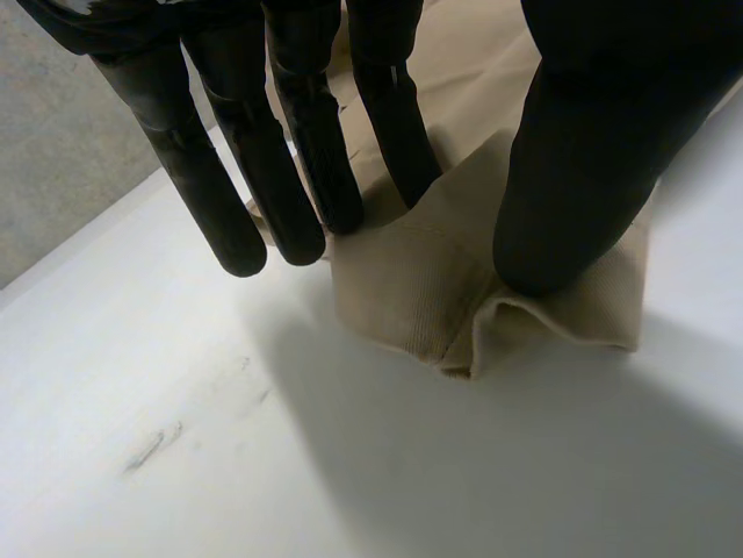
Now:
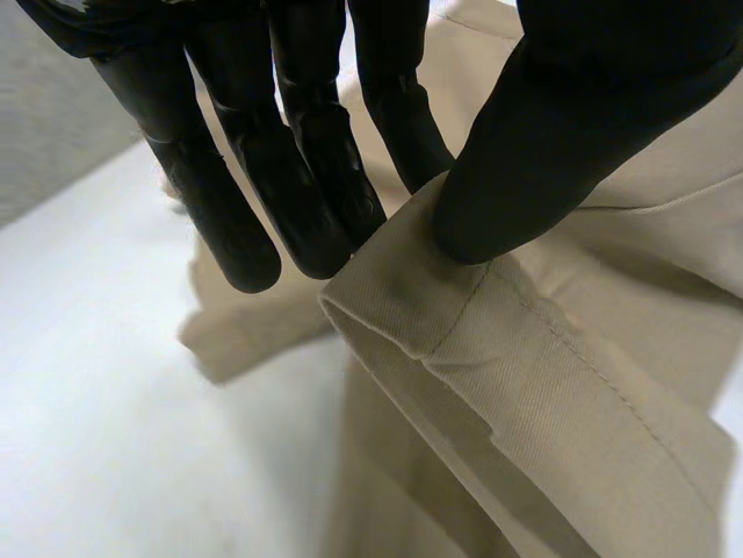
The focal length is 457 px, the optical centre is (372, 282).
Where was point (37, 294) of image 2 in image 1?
[144, 222]
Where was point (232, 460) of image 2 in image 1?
[282, 316]
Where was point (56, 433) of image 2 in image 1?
[129, 317]
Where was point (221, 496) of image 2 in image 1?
[264, 352]
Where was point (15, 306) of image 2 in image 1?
[126, 234]
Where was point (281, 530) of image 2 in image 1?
[326, 379]
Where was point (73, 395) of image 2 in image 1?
[150, 286]
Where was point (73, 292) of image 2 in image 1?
[170, 213]
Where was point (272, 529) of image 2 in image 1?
[315, 379]
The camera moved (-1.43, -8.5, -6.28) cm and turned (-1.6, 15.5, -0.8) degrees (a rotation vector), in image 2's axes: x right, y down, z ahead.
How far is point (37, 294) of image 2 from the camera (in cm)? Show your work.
Same point in image 1: (144, 222)
Lens distortion: small
With the camera's turn undone = (144, 222) rotated by (1.6, -15.5, 0.8) degrees = (-40, 190)
Shift in y = 190 - 294 = -104 px
Pixels from centre = 190 - 282 = -92 px
Depth = (focal length · move down - pixels from centre · move ahead) / shift = (457 · (-8.5) - (-92) · (-6.28)) / (-104) = (-3884.5 - 577.76) / (-104) = -4462.26 / (-104) = 42.9 cm
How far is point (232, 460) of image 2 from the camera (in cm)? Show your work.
Same point in image 1: (282, 316)
Lens distortion: small
With the camera's turn undone = (282, 316) rotated by (1.6, -15.5, 0.8) degrees = (143, 303)
Shift in y = 303 - 460 = -157 px
Pixels from centre = 303 - 282 = 21 px
Depth = (focal length · move down - pixels from centre · move ahead) / shift = (457 · (-8.5) - 21 · (-6.28)) / (-157) = (-3884.5 - (-131.88)) / (-157) = -3752.62 / (-157) = 23.9 cm
